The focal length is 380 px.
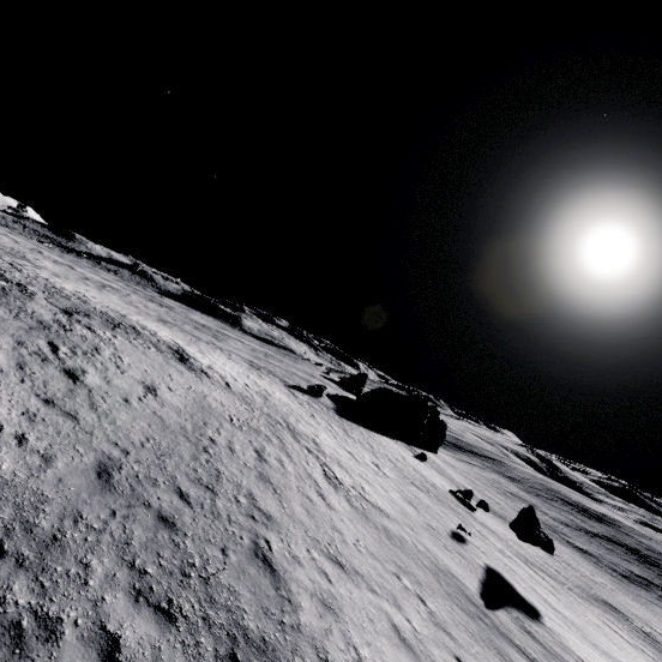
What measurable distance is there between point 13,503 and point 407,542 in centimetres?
1478

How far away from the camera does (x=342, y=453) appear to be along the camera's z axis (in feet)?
78.2

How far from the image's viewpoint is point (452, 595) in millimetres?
14520

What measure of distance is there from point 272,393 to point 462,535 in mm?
15874

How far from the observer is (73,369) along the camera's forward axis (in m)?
12.2

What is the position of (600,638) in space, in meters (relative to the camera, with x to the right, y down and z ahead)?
(15.46, 17.83, 22.74)

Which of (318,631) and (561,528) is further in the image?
(561,528)

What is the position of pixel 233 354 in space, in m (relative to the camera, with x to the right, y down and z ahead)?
(-10.99, 2.73, 42.13)

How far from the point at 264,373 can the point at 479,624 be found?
2796cm

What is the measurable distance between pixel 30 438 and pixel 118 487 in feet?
7.11

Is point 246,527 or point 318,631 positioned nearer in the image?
point 318,631

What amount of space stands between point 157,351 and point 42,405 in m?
11.6

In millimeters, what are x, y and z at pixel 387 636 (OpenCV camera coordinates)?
(1344, 7392, 9245)

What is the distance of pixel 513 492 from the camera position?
242ft

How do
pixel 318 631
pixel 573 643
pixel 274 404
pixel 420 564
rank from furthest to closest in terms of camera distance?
pixel 274 404, pixel 573 643, pixel 420 564, pixel 318 631

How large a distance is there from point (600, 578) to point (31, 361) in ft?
193

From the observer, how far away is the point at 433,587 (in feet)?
46.3

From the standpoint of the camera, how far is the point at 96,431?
9718 millimetres

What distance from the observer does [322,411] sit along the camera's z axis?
34532mm

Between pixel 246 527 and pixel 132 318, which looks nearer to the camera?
pixel 246 527

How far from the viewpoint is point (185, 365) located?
21.6m

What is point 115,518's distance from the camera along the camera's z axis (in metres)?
7.41

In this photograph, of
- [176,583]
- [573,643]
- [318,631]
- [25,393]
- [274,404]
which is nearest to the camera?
[176,583]
